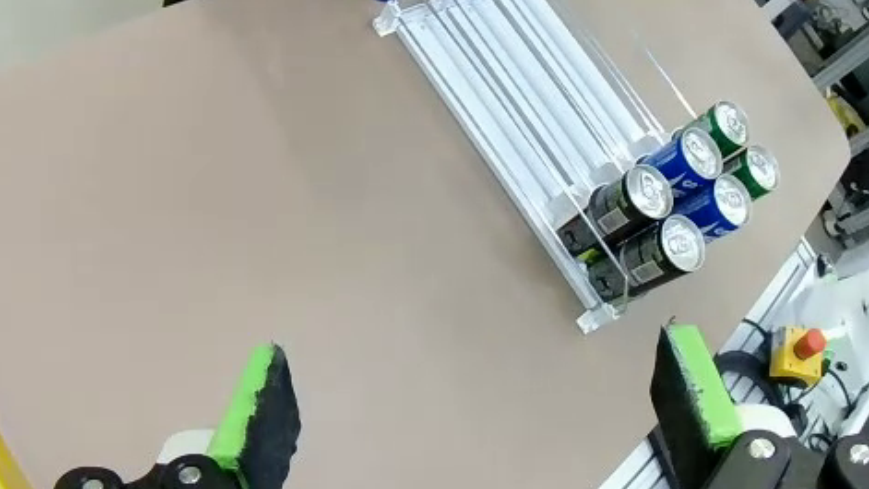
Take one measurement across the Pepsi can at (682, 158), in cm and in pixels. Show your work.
Real span ≈ 5.1 cm
Edge pixels: (670, 143), (704, 187)
Span in pixels = √((704 - 670)² + (187 - 143)²) = 56 px
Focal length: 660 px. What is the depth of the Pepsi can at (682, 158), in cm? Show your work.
Distance from the camera = focal length · real span / span in pixels = 660 · 5.1 / 56 = 60.1 cm
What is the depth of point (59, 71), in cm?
52.2
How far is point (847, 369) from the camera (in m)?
0.902
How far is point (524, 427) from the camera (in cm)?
56.7
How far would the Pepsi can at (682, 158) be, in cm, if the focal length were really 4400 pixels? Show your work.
Distance from the camera = focal length · real span / span in pixels = 4400 · 5.1 / 56 = 400.7 cm
